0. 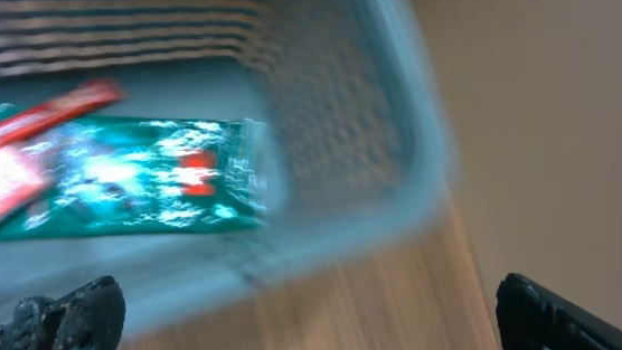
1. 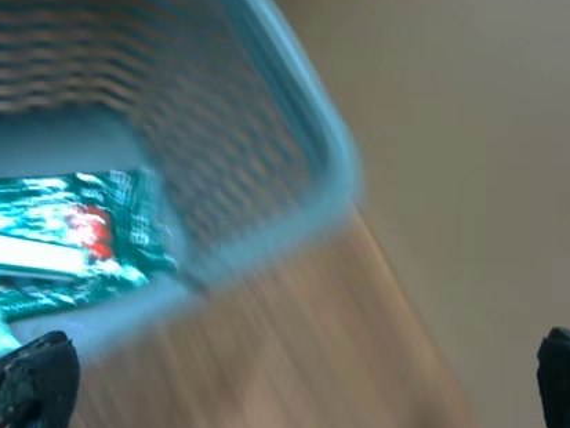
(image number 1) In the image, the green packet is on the left.
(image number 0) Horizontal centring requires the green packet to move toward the right.
